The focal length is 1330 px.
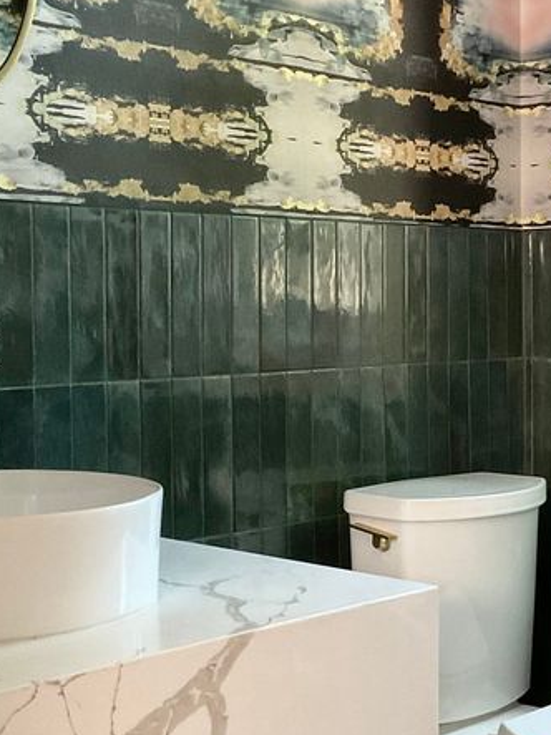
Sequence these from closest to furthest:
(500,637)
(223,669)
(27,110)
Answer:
(223,669)
(27,110)
(500,637)

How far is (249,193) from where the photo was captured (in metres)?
2.07

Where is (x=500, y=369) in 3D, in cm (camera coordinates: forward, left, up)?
(253, -43, 0)

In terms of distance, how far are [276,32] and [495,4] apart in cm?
60

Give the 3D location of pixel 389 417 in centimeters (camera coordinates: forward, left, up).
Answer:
(231, -20, -9)

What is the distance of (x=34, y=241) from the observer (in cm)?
179

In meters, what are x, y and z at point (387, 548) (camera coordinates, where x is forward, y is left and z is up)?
(2.12, -0.18, -0.29)

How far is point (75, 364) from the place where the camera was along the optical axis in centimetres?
184

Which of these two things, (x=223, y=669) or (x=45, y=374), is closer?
(x=223, y=669)

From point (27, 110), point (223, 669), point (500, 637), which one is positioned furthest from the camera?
point (500, 637)

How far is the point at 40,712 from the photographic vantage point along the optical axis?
115 centimetres

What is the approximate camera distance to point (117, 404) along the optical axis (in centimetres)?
189

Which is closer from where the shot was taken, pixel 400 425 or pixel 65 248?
pixel 65 248

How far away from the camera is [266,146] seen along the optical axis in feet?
6.88

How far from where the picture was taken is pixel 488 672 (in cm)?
219

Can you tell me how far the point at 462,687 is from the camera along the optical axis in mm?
2156

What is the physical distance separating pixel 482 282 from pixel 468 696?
2.51ft

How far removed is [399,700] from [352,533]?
70cm

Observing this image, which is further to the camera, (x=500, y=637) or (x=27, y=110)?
(x=500, y=637)

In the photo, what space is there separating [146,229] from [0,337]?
288 mm

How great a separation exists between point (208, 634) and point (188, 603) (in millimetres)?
146

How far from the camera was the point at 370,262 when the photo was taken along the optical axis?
227cm

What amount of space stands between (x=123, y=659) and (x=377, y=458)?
3.68 ft
